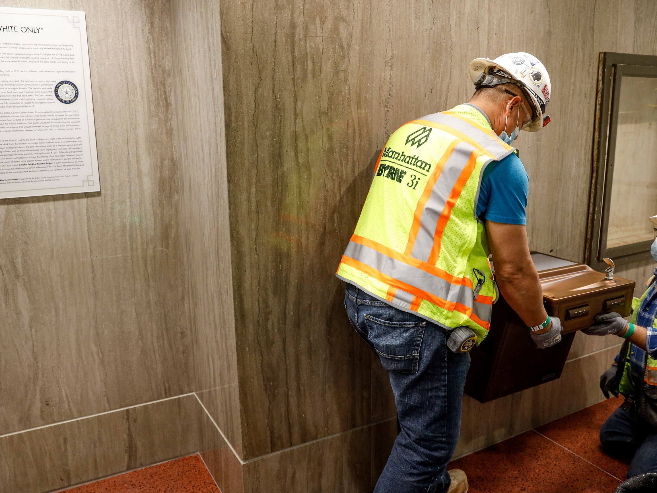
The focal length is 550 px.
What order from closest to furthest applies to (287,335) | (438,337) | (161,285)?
1. (438,337)
2. (287,335)
3. (161,285)

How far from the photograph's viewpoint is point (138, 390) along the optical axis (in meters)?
2.69

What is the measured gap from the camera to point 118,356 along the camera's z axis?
2.62 m

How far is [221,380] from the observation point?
2372 millimetres

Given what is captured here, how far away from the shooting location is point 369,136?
7.50 ft

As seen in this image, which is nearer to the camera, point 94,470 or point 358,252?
point 358,252

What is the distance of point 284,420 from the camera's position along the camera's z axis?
2.31 meters

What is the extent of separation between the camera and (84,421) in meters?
2.57

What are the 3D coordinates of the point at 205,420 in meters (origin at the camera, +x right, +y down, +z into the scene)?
(-0.60, 0.84, 2.66)

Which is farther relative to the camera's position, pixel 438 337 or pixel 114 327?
pixel 114 327

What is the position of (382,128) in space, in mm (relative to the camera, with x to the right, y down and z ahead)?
(225, -493, 2312)

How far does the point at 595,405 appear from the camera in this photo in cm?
345

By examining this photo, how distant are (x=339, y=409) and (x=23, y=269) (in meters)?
1.50

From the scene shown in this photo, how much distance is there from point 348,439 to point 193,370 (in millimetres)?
866

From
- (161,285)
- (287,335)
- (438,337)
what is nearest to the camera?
(438,337)

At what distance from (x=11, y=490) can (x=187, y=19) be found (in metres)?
2.22

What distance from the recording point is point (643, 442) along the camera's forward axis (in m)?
2.74

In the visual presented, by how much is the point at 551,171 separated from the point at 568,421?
57.8 inches

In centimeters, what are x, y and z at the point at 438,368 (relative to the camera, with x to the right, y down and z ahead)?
(38, 43, 192)

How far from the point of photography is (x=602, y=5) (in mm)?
2954

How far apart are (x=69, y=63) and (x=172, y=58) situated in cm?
43

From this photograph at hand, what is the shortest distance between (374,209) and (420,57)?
804mm
